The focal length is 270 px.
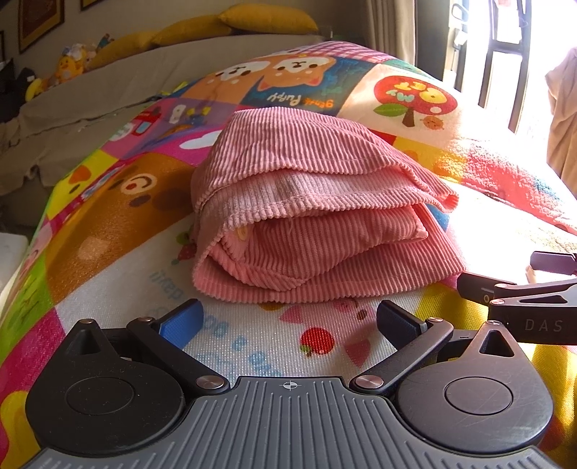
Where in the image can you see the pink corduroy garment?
(317, 216)

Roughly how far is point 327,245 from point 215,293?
0.075 m

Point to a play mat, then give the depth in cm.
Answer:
[108,216], 24.8 cm

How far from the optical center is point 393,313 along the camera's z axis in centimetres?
11.6

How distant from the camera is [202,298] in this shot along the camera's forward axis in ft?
0.566

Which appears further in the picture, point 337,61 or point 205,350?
point 337,61

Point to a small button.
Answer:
(240, 235)

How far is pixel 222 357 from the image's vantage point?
14.1 cm

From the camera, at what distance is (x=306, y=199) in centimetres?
14.0

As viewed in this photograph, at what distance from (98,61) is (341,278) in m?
1.724

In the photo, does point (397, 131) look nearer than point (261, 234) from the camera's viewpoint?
No

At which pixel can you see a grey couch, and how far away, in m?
(144,72), 0.995 m

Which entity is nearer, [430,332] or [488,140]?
[430,332]

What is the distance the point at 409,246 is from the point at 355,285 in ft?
0.155

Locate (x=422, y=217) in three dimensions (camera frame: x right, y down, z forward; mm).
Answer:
(98, -15, 180)

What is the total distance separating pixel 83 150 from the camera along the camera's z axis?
2.329 feet

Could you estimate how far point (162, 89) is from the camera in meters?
1.035

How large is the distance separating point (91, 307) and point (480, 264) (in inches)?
12.63

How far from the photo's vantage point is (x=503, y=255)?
0.199 m

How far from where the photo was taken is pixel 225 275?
0.551 feet

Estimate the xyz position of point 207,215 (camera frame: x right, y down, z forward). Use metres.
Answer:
(-0.050, -0.014, 0.160)
